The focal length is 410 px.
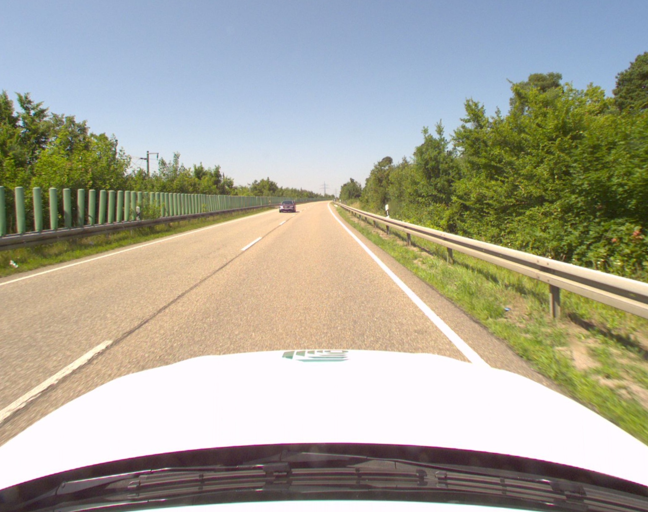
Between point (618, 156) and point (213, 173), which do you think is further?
point (213, 173)

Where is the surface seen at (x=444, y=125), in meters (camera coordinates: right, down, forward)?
(6.17, -6.66, 20.35)

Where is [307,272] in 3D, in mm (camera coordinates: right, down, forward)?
(-354, 300, 8469)

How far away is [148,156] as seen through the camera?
5452 cm

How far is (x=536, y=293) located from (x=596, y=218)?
14.8 ft

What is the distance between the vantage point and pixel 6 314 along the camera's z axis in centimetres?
555

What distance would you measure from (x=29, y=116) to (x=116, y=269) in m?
19.0

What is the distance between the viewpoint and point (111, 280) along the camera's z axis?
7.86 metres

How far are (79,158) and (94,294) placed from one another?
15899 millimetres

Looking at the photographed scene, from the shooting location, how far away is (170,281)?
7.69 meters

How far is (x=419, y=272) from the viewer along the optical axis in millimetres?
8245

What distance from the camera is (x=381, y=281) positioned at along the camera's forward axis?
24.7 ft

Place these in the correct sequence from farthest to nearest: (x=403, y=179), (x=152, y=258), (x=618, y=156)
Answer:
(x=403, y=179) → (x=152, y=258) → (x=618, y=156)

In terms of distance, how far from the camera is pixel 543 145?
1155 centimetres

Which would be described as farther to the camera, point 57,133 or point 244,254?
point 57,133

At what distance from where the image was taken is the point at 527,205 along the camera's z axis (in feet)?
45.3

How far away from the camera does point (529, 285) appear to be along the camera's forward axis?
6911mm

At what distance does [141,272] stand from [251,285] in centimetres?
285

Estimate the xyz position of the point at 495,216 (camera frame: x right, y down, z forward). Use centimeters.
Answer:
(563, -132, 1354)

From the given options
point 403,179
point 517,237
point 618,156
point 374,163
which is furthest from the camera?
point 374,163

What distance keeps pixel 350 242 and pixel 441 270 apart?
233 inches

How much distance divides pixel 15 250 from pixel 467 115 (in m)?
15.4
